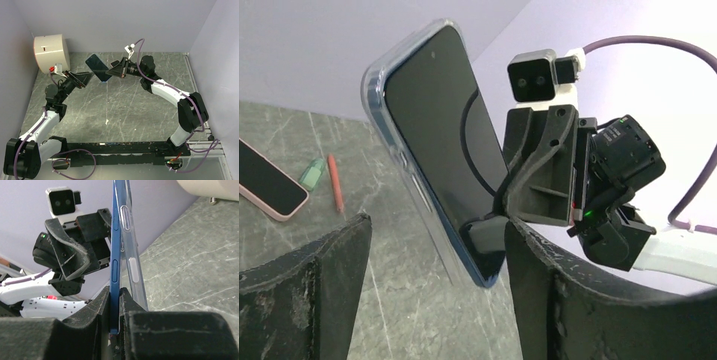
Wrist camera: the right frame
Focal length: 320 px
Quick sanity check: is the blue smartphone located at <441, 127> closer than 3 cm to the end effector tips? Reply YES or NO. NO
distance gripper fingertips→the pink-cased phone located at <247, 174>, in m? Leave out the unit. 0.404
